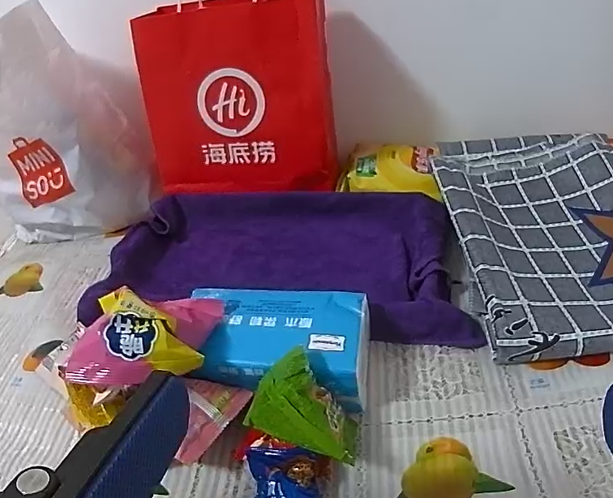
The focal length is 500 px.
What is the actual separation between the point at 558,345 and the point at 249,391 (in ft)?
0.818

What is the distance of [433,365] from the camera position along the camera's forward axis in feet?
1.322

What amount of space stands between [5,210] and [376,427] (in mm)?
587

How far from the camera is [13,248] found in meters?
0.649

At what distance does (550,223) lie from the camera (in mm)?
506

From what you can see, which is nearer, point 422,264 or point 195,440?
point 195,440

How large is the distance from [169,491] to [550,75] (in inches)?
26.26

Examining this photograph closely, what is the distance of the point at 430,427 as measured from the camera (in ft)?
1.151

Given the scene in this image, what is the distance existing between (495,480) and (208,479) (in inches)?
8.04

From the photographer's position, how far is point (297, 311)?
38.9 centimetres

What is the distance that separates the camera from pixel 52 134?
1.795ft

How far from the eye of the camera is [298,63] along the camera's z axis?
20.52 inches

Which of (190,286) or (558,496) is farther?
(190,286)

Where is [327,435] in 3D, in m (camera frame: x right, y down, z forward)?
(0.011, 0.118, 0.303)

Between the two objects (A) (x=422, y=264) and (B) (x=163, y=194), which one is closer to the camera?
(A) (x=422, y=264)

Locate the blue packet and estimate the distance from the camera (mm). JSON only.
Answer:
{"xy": [289, 495], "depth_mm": 295}

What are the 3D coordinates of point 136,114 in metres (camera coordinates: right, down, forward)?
(-0.260, -0.195, 0.702)

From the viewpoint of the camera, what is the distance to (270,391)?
331 mm
